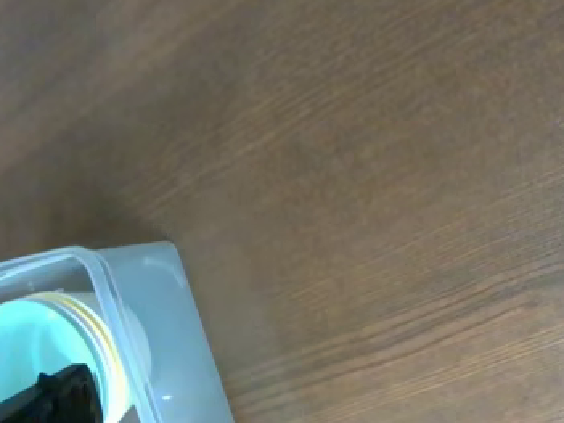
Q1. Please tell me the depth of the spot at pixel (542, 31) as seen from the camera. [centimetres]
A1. It's about 29.4 centimetres away.

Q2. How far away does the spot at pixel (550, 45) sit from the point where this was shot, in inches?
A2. The spot at pixel (550, 45) sits about 11.6 inches away.

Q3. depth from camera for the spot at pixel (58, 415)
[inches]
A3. Maybe 3.5 inches.

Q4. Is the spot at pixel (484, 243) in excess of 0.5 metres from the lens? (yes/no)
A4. no

